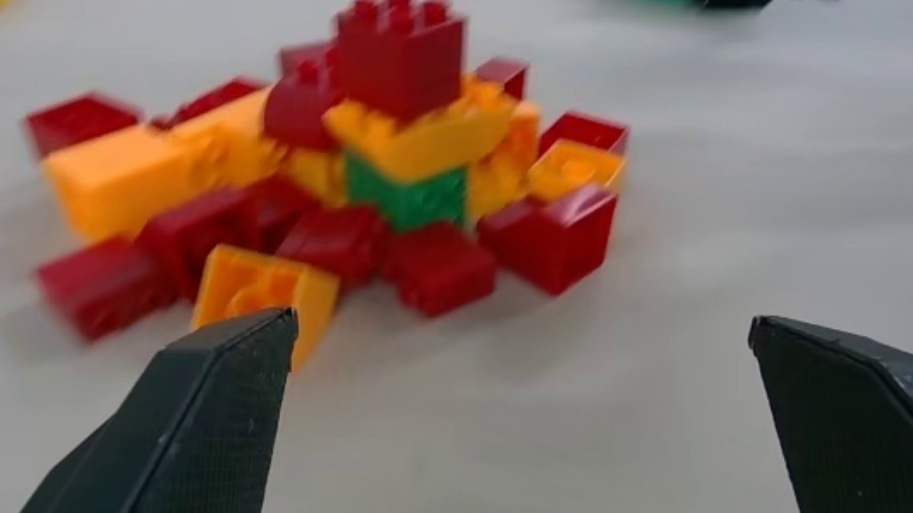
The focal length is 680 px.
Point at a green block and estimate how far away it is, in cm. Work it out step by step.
Position in the image: (409, 196)
Edges: (348, 189), (465, 204)
Size in pixels = sqrt((465 - 348)^2 + (204 - 189)^2) = 118 px
Actual size ≈ 4.4 cm
Distance = focal length * actual size / size in pixels = 680 * 4.4 / 118 = 25.4 cm
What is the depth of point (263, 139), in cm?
26.0
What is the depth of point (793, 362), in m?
0.09
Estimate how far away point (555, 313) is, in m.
0.24
